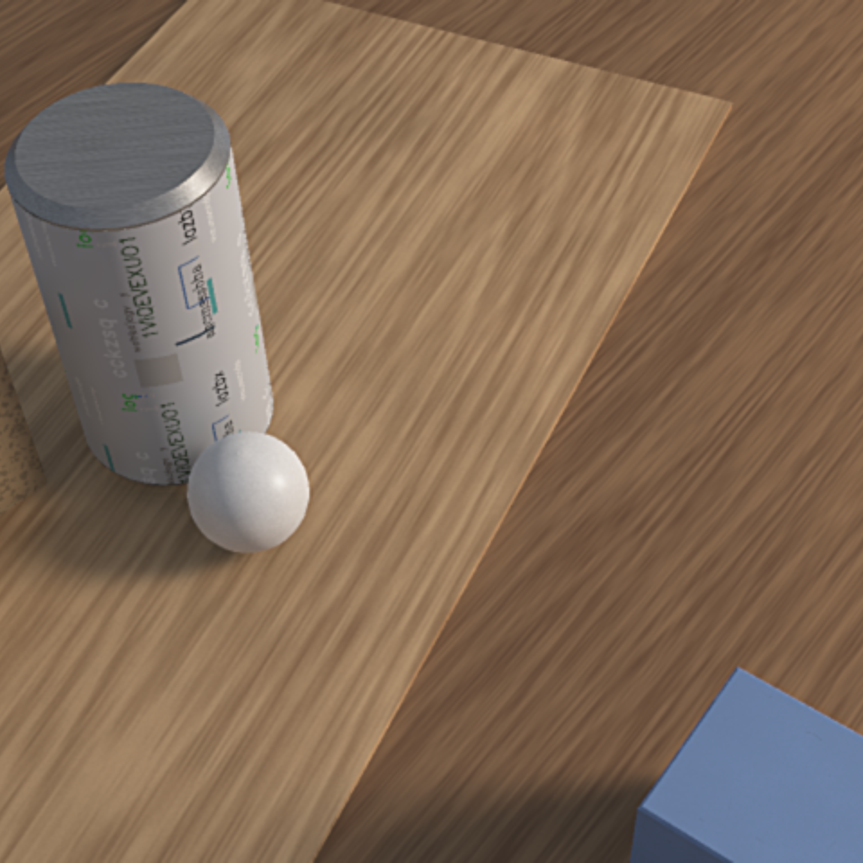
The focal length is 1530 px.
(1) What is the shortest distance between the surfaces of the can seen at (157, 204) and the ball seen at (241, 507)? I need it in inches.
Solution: 0.2 inches
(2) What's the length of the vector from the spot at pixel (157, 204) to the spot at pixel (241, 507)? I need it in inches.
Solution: 3.9 inches
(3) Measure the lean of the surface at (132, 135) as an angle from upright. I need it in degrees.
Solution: 90°
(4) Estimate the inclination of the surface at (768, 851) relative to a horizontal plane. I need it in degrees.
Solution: 0°
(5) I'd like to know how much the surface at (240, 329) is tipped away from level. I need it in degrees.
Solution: 90°
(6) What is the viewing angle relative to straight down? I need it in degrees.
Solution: 41°
